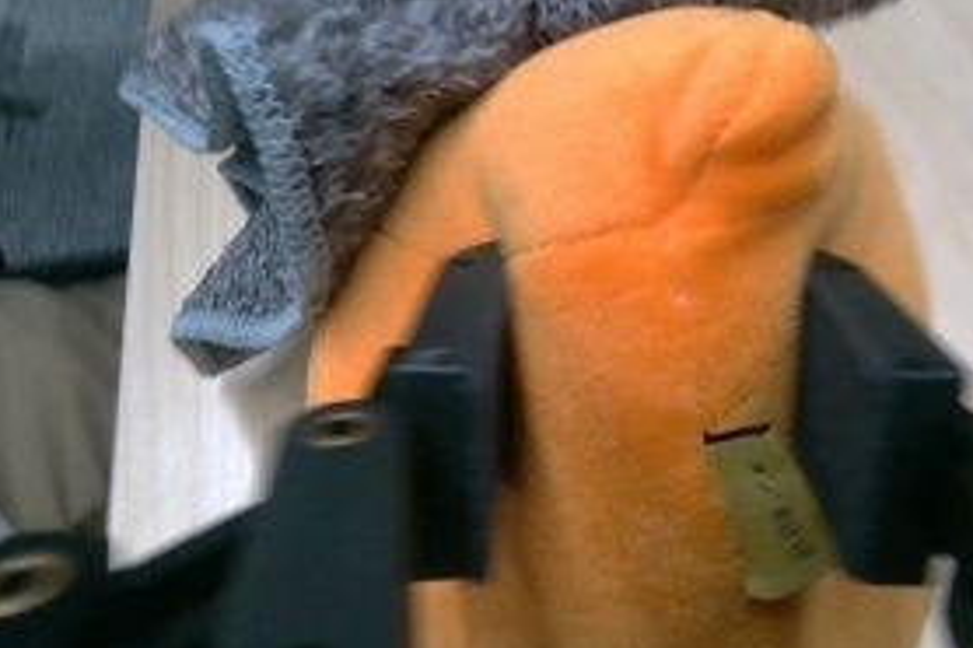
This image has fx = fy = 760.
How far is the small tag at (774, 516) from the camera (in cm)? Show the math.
Real span: about 1.9 cm
Edge pixels: (749, 428), (796, 593)
Span in pixels = sqrt((796 - 749)^2 + (593 - 428)^2) = 172 px
Depth = focal length * real span / span in pixels = 760 * 1.9 / 172 = 8.4 cm
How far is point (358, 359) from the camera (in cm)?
11.9
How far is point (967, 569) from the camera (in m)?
0.066
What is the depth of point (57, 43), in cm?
126.7
